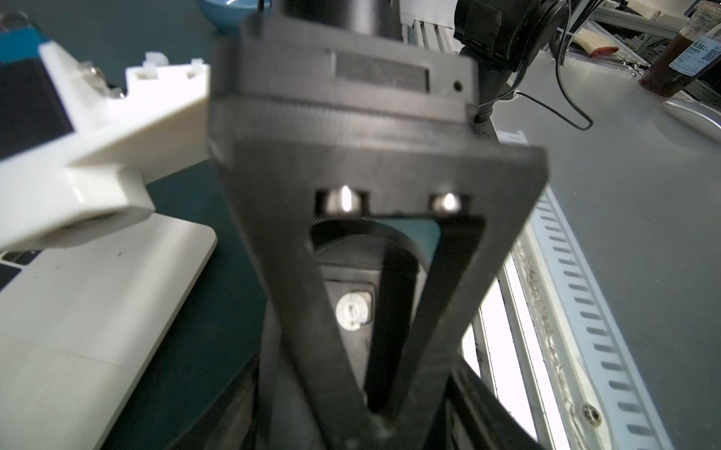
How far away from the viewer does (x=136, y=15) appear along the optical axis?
0.36 m

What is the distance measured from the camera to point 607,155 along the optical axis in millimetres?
343

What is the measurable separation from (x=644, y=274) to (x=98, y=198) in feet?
1.23

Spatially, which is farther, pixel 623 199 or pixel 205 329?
pixel 623 199

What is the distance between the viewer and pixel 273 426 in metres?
0.06

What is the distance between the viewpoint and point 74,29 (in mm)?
315

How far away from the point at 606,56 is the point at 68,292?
98.0cm

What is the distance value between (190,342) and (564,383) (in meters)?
0.24

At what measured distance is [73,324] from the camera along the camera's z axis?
13.7cm

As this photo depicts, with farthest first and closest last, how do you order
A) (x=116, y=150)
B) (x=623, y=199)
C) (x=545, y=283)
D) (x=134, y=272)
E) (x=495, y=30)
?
(x=623, y=199) > (x=495, y=30) > (x=545, y=283) > (x=134, y=272) > (x=116, y=150)

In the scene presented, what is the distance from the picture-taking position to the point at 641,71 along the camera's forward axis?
1.935 ft

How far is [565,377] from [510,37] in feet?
0.88

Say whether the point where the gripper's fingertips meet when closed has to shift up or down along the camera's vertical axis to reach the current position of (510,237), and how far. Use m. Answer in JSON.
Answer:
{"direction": "up", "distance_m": 0.047}

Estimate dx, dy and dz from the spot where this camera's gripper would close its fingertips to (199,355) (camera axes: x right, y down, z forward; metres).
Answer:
(-0.089, 0.023, 0.047)

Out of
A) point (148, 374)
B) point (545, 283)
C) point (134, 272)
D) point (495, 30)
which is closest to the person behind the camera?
point (148, 374)

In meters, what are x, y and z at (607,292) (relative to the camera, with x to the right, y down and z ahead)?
(0.212, 0.059, 0.212)

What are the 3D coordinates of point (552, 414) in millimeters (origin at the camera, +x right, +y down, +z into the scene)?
(120, 112, 154)

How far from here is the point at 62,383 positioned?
4.84 inches

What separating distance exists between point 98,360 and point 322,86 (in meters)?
0.18

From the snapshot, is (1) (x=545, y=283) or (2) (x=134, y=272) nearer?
(2) (x=134, y=272)

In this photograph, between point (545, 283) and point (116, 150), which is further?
point (545, 283)

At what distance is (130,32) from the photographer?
1.095 ft

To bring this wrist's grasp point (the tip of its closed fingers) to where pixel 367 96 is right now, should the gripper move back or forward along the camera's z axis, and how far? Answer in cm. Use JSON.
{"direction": "back", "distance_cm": 4.7}

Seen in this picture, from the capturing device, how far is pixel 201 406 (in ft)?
0.43

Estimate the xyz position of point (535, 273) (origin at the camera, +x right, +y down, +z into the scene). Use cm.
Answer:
(15.1, 4.4, 21.3)

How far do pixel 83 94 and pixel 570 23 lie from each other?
354 mm

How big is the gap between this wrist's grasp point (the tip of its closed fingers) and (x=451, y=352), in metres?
0.05
